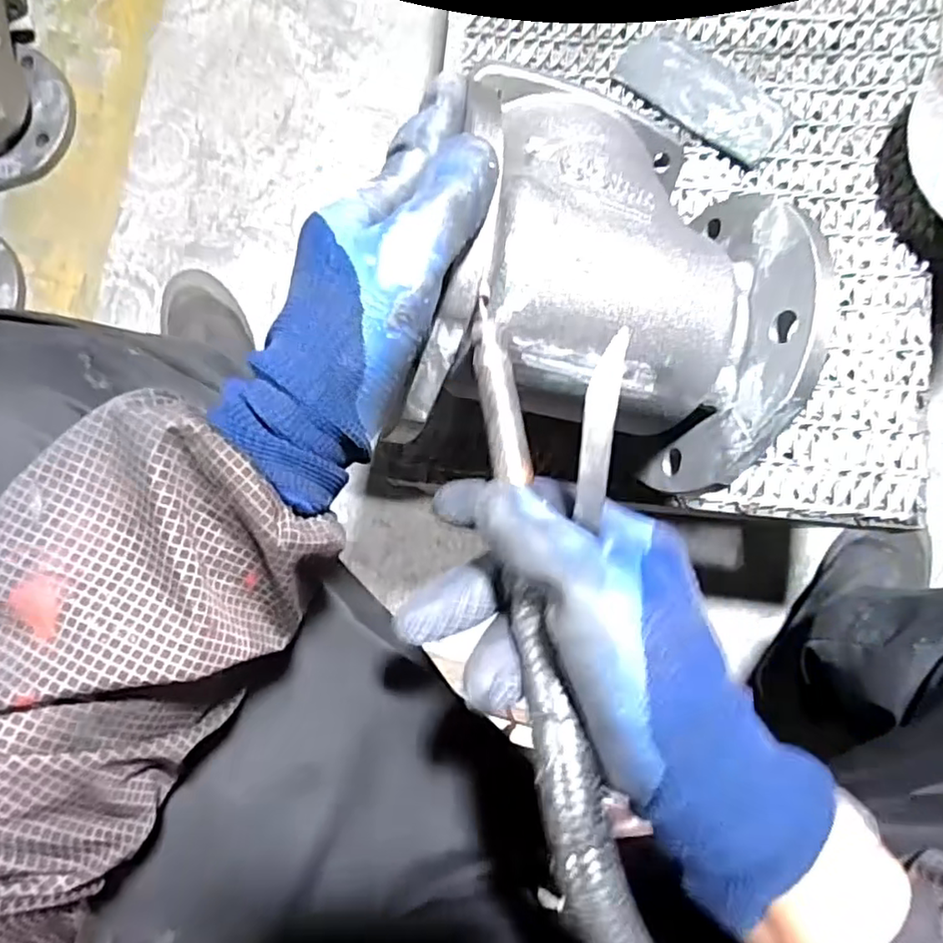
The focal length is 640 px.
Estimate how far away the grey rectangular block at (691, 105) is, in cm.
50.2
